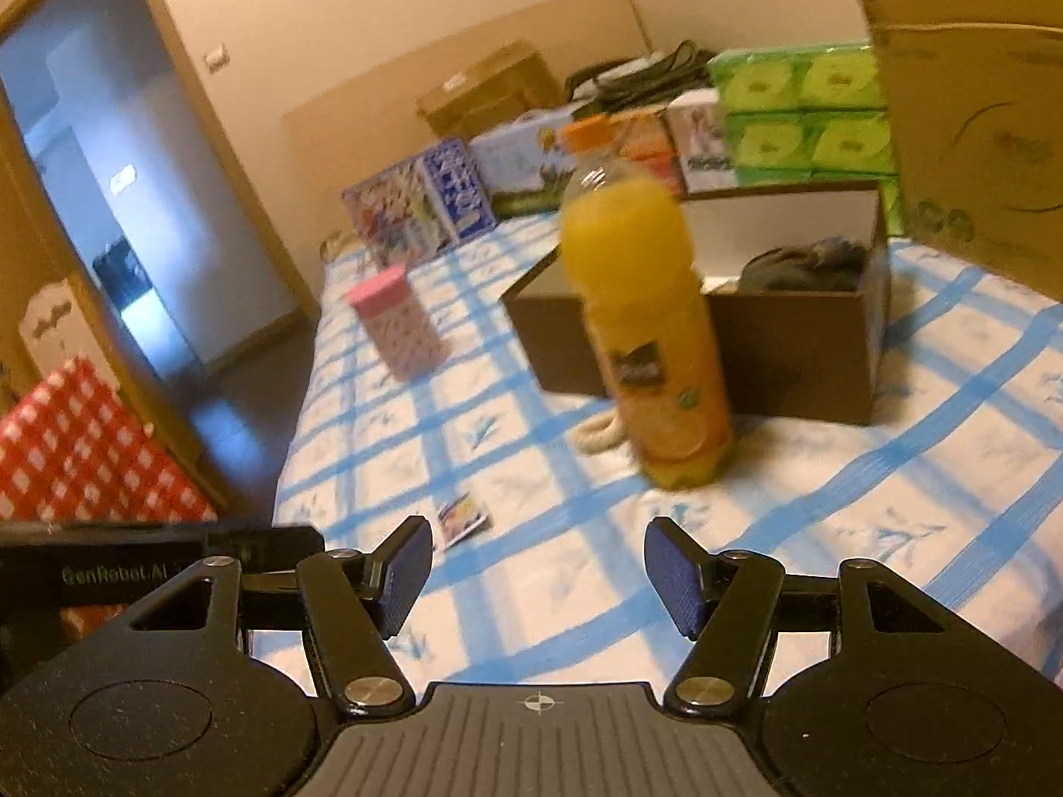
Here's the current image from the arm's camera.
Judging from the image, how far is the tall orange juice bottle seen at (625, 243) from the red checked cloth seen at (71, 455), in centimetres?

83.8 centimetres

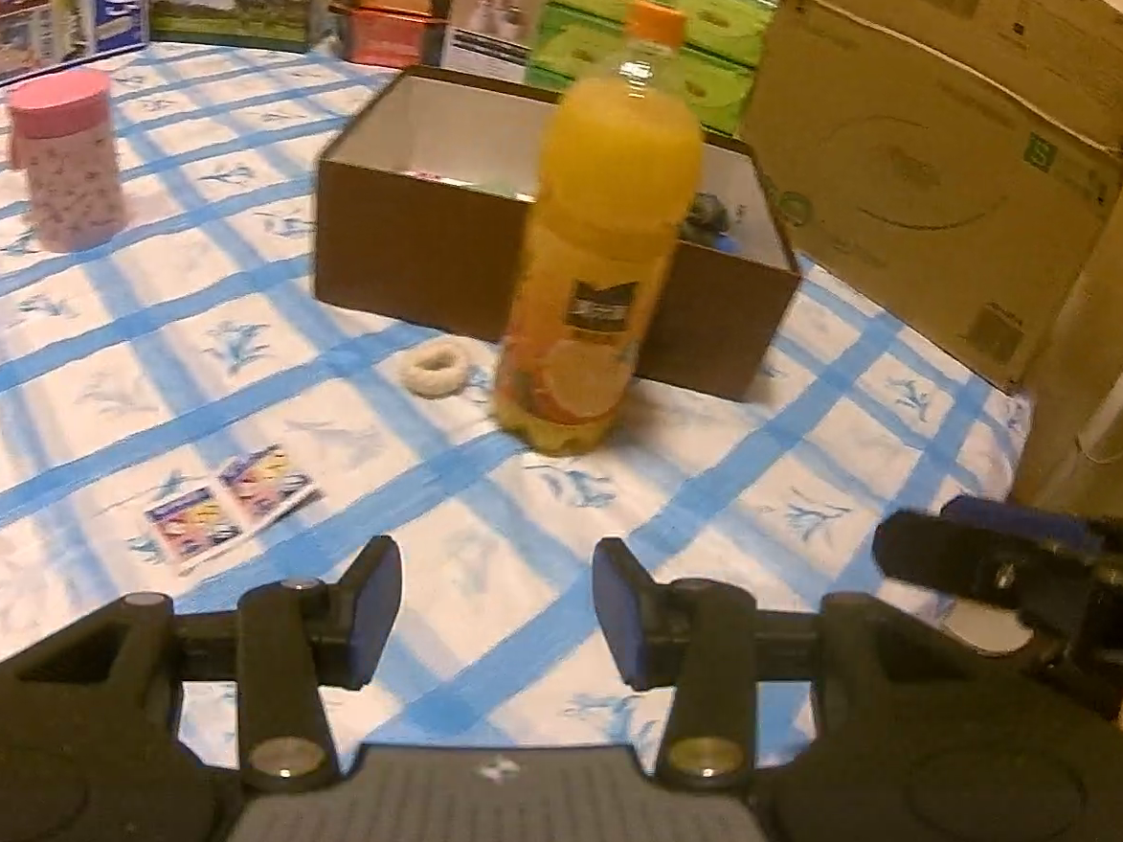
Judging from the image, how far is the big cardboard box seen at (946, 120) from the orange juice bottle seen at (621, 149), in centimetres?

44.3 centimetres

